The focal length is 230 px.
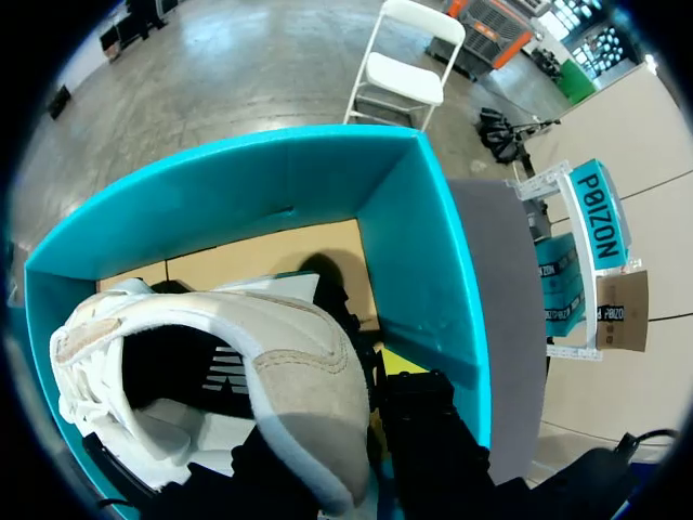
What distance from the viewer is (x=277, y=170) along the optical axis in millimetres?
108

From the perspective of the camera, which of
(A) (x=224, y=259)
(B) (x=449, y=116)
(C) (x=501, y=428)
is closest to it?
(A) (x=224, y=259)

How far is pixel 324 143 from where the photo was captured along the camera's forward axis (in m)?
0.095

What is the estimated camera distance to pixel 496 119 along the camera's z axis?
1.329 meters

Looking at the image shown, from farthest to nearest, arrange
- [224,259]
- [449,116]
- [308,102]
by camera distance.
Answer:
[449,116], [308,102], [224,259]

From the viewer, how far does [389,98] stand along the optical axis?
50.02 inches

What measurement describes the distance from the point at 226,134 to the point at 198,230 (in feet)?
4.151

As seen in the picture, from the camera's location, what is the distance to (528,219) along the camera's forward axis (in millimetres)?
929

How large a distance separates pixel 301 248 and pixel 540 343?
430 millimetres

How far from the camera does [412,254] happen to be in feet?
0.461

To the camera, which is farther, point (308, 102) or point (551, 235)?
point (551, 235)

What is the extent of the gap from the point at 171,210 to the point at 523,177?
231.3cm

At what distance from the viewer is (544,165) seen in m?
1.378

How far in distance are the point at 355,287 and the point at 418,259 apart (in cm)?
10.1

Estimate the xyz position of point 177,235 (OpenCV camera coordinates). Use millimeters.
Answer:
(-145, -24, 135)

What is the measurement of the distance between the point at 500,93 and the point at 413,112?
190.0cm

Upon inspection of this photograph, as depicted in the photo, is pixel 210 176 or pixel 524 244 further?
pixel 524 244

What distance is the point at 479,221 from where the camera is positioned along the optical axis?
29.6 cm

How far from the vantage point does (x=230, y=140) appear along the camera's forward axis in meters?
0.079

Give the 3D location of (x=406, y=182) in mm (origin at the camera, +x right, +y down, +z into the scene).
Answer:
(27, -50, 127)

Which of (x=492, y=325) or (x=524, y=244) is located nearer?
(x=492, y=325)

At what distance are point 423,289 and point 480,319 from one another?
43 millimetres

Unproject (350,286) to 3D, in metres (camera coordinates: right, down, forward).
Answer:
(-0.011, 0.020, 0.222)
